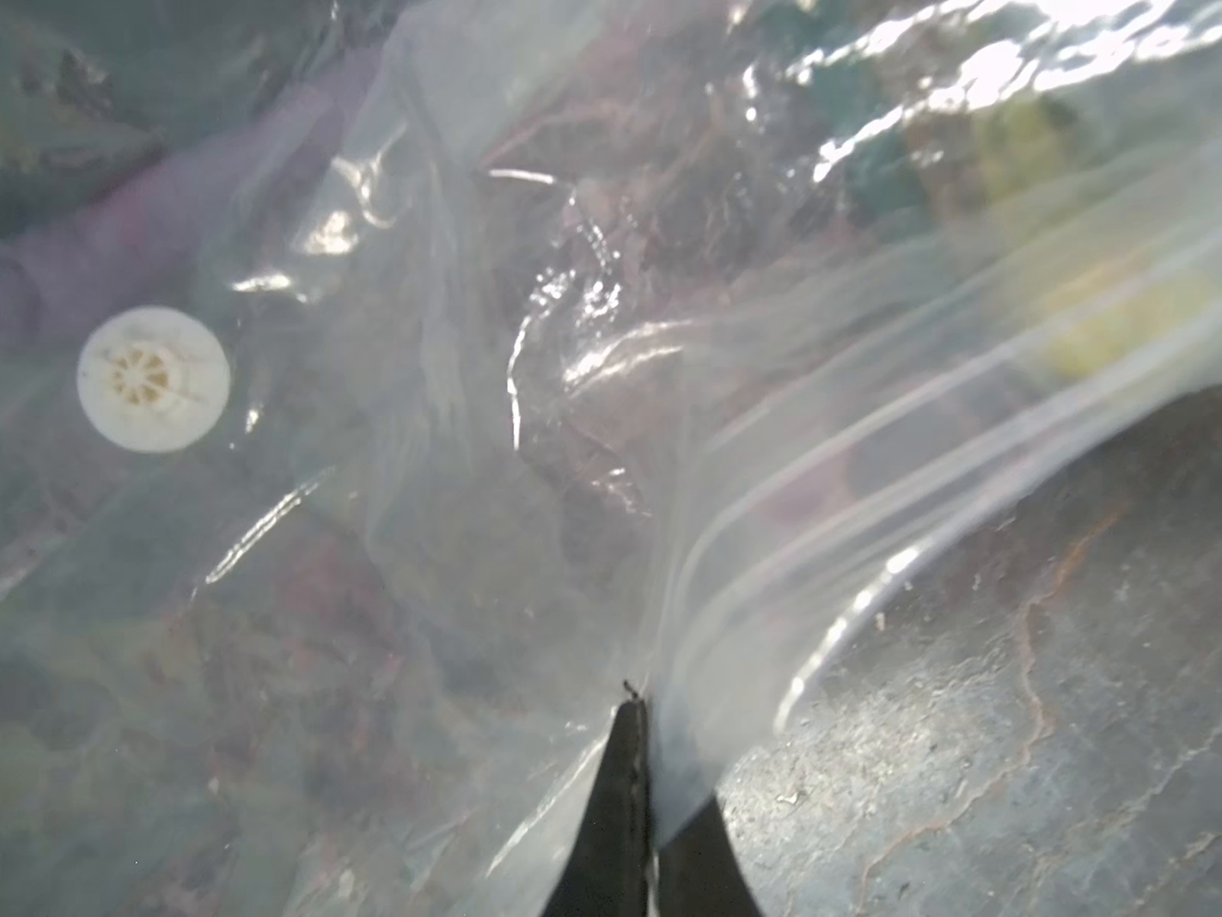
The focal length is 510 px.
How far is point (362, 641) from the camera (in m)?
0.199
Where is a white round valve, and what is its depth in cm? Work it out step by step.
Location: (151, 364)
Endpoints: (77, 379), (230, 379)
Size in pixels = 230 - 77 = 153 px
Real size ≈ 6.0 cm
Distance = focal length * real size / size in pixels = 510 * 6.0 / 153 = 20.0 cm
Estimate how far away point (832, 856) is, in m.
0.195
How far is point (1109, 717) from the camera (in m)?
0.213
